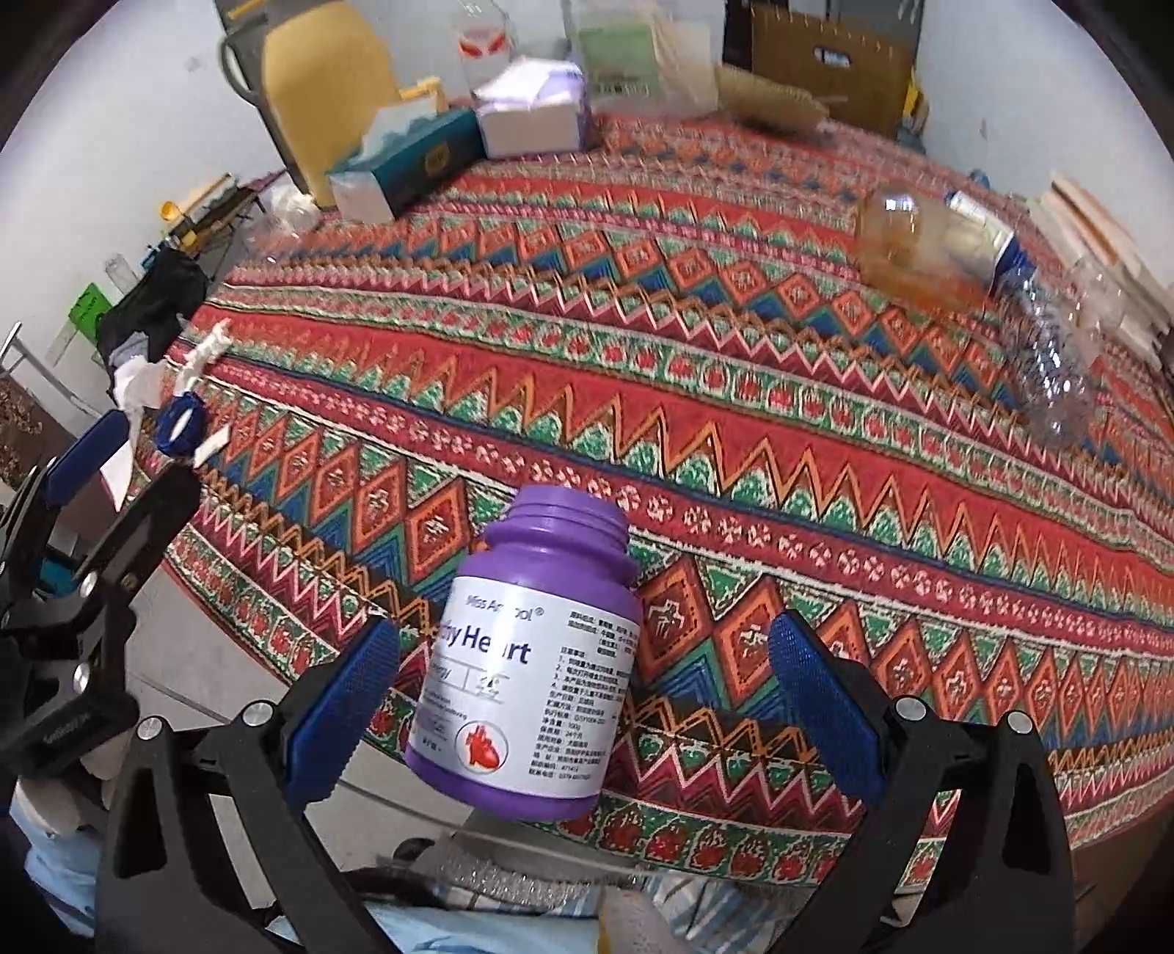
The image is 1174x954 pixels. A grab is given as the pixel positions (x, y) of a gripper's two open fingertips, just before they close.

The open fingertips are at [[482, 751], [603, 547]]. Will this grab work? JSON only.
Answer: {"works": false, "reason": "too_narrow"}

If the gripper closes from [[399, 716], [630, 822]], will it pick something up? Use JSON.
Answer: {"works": true}

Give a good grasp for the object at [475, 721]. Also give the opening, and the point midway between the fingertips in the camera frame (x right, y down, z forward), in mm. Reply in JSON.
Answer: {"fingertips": [[434, 620], [666, 677]], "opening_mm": 80, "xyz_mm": [-13, 53, 137]}

